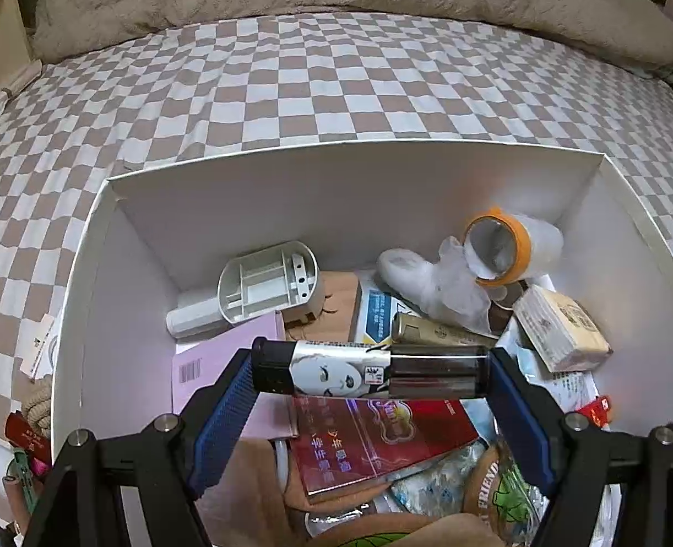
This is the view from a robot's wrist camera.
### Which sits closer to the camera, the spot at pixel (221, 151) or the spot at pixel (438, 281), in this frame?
the spot at pixel (438, 281)

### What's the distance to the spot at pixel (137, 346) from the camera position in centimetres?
approximately 16.1 centimeters

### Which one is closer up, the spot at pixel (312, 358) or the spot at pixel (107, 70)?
the spot at pixel (312, 358)

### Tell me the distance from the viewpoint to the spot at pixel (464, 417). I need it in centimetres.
approximately 15.2 centimeters

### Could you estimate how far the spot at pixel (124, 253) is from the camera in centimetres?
approximately 15.8 centimeters

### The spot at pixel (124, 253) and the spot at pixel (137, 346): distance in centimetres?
approximately 5.1 centimeters

